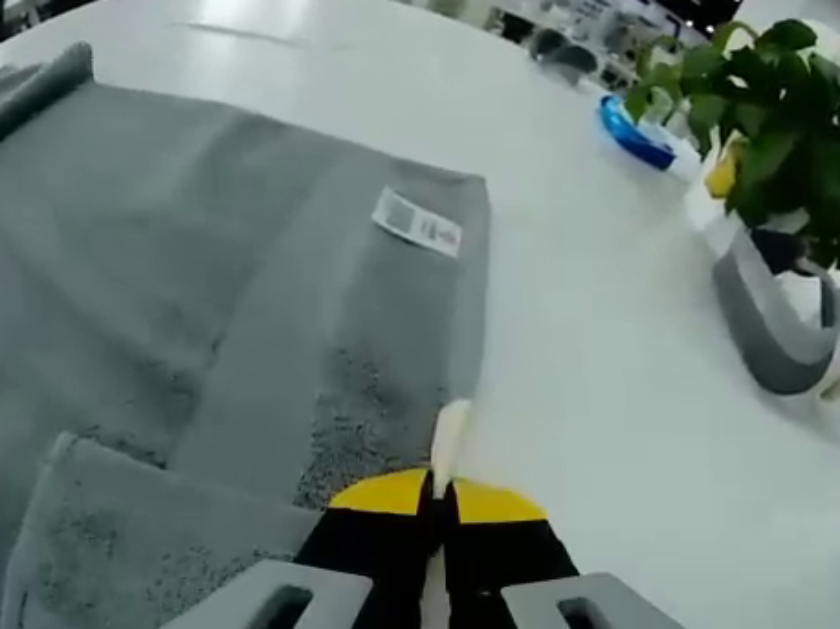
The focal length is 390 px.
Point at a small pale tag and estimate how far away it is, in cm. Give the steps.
Location: (419, 226)
Edge pixels: (376, 203), (459, 247)
Apparent span = √((459 - 376)² + (247 - 203)²) = 94 px
True span ≈ 4.9 cm
Depth = focal length · true span / apparent span = 390 · 4.9 / 94 = 20.3 cm
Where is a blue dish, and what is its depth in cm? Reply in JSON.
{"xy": [659, 154], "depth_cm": 46.9}
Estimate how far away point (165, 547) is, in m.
0.075
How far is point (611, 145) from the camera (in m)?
0.456
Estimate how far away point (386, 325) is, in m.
0.152
